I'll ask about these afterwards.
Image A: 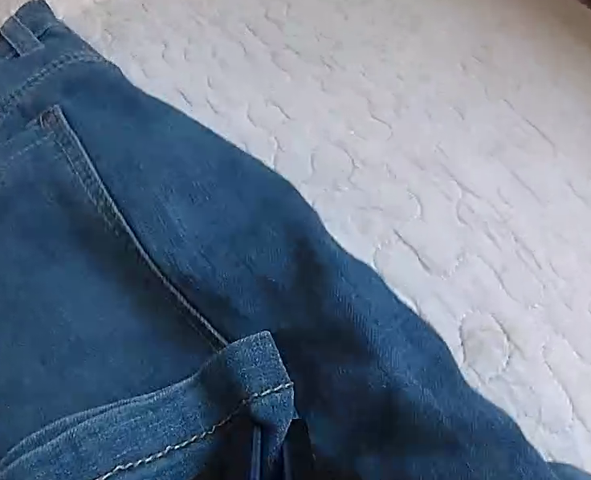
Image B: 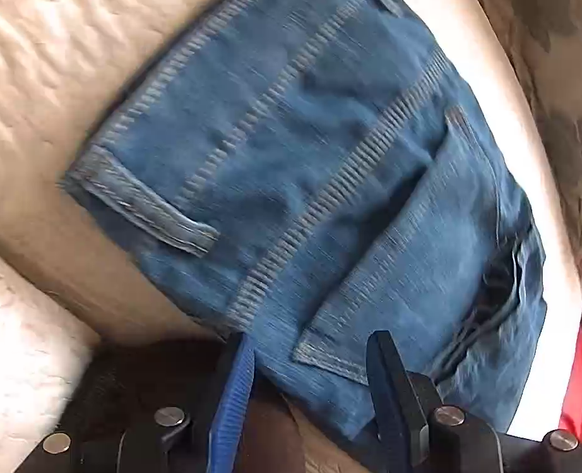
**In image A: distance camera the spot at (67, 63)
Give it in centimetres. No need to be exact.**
19 cm from the camera.

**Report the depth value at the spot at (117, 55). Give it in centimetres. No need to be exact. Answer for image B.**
About 10 cm.

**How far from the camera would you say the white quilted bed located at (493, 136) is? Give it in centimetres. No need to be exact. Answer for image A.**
I'd estimate 23 cm.

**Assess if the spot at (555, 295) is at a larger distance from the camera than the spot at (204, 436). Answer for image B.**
yes

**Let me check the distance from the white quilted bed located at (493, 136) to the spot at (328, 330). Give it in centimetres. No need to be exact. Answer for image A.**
They're about 15 cm apart.

